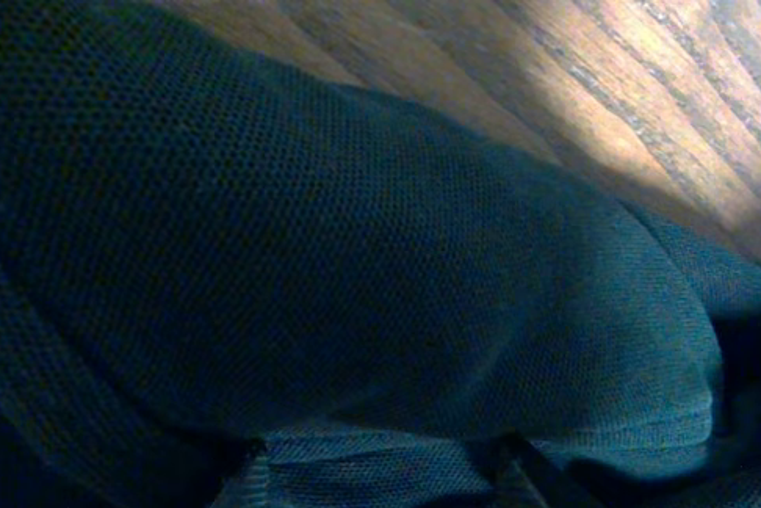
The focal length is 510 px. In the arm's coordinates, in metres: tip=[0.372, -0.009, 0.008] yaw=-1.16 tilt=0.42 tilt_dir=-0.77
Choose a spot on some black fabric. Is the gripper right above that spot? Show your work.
Black fabric: at (335, 235)
Where the gripper would land: (356, 451)
Gap right in the picture ≈ -0.007 m
Gap up in the picture ≈ 0.044 m
Picture right, in the arm's axes = (cos(yaw), sin(yaw)) = (cos(-1.16), sin(-1.16)) = (0.399, -0.917)
Picture up, in the arm's axes = (-sin(yaw), cos(yaw)) = (0.917, 0.399)
Move = gap right × picture right + gap up × picture up = -0.007 × (0.399, -0.917) + 0.044 × (0.917, 0.399) = (0.038, 0.024) m
Goal = tip + move = (0.372, -0.009) + (0.038, 0.024) = (0.410, 0.015) m
Distance to move = √(0.038² + 0.024²) = 0.045 m
Lined up (within 0.02 m)? 0.045 ≥ 0.02, so no
